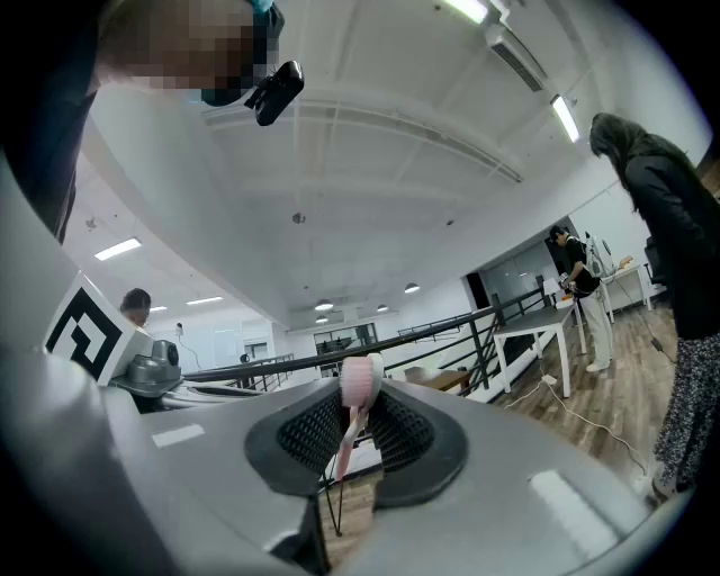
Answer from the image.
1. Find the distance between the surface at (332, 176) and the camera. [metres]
About 2.397 metres
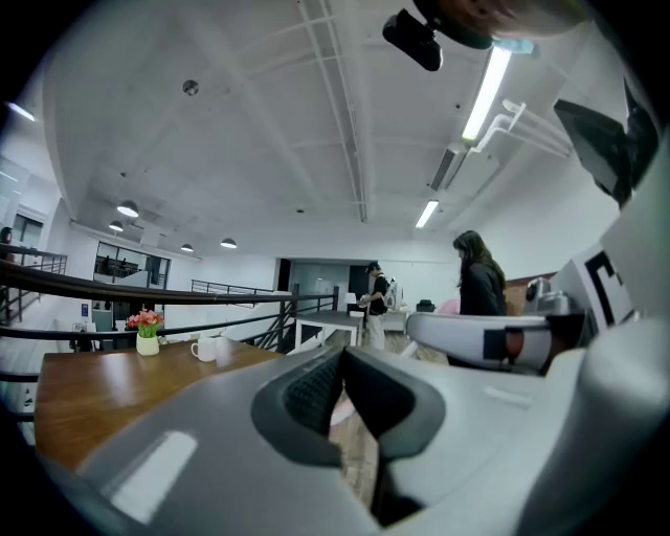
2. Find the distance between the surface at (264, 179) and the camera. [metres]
About 3.209 metres
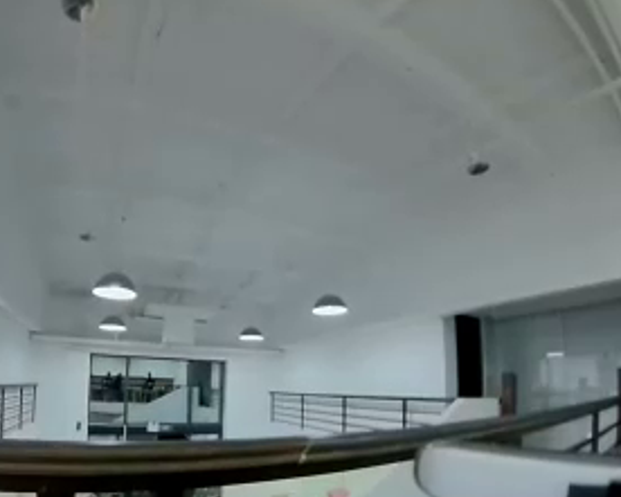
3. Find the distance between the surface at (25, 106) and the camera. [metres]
About 2.446 metres
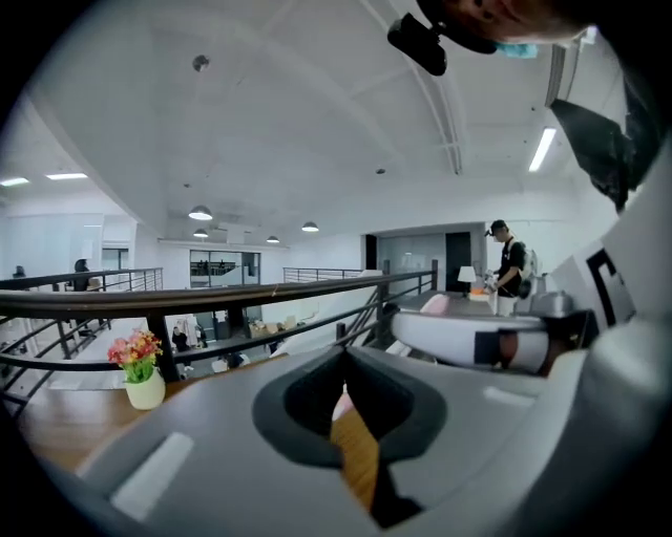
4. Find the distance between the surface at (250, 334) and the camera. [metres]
About 6.274 metres
